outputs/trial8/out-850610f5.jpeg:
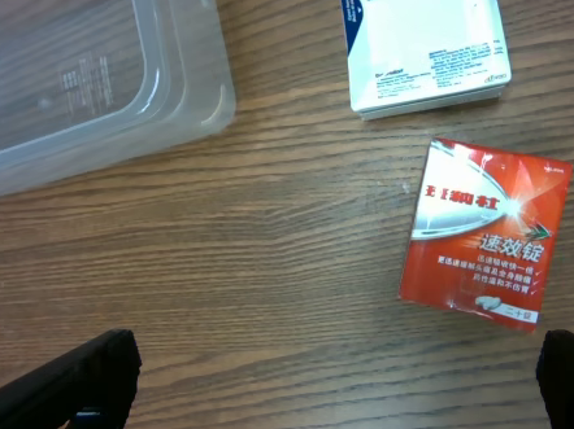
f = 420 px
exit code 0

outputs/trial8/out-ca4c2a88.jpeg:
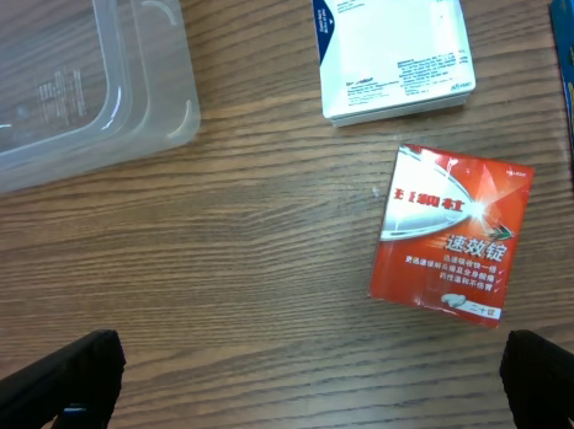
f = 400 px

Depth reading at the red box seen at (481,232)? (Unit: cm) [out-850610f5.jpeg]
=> 21.1 centimeters
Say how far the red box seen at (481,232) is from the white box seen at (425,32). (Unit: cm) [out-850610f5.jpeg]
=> 10.4 centimeters
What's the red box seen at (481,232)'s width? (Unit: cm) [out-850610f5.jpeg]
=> 6.7 centimeters
